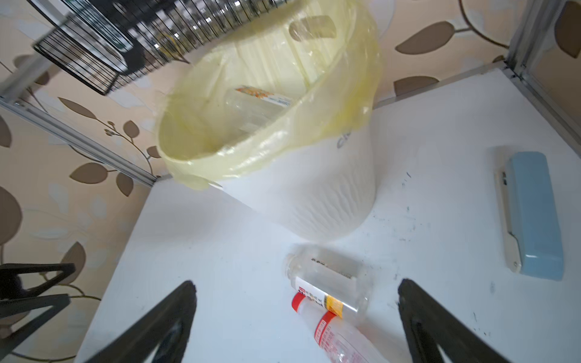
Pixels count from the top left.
Camera-to-red-capped bottle at (339, 339) range?
10.7 inches
Between the spot at (272, 258) and the red-capped bottle at (339, 339), what's the distance?
7.8 inches
Using depth, how far is the spot at (477, 116) from the spot at (503, 335)?
13.4 inches
From where this photo was taken, how far away is the spot at (229, 93)?
12.9 inches
Is the distance from the camera to the spot at (272, 258) smaller than the distance from the camera to the spot at (149, 202)? (Y/N)
Y
The spot at (85, 299) or the spot at (527, 17): which one is farther away from the camera?
the spot at (85, 299)
